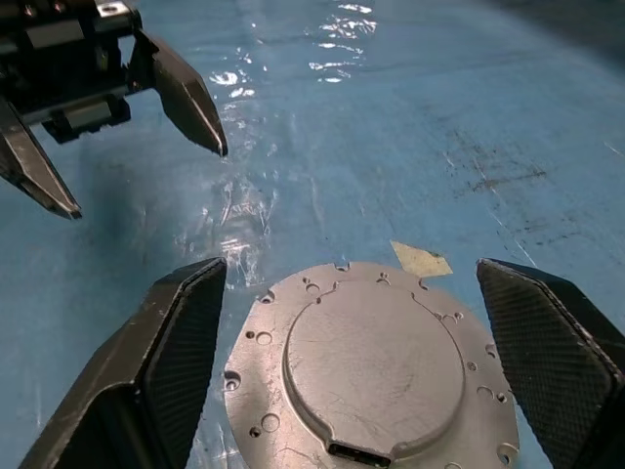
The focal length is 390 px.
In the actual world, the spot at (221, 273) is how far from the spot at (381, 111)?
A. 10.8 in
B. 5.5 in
A
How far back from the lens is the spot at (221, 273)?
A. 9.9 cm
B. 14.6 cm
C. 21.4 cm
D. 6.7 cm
A
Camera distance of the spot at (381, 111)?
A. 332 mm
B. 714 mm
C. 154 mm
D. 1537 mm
A
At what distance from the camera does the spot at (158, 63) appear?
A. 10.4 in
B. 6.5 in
B
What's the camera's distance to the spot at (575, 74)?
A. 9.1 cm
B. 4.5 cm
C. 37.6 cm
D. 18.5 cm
C
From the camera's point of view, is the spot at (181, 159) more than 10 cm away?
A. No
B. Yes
B
